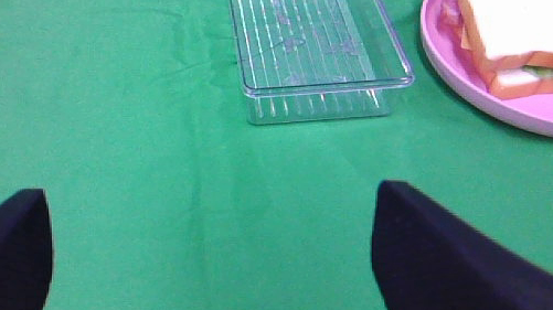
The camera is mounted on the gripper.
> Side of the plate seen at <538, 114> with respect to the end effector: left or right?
right
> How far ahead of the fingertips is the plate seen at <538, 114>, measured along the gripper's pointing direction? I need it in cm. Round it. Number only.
30
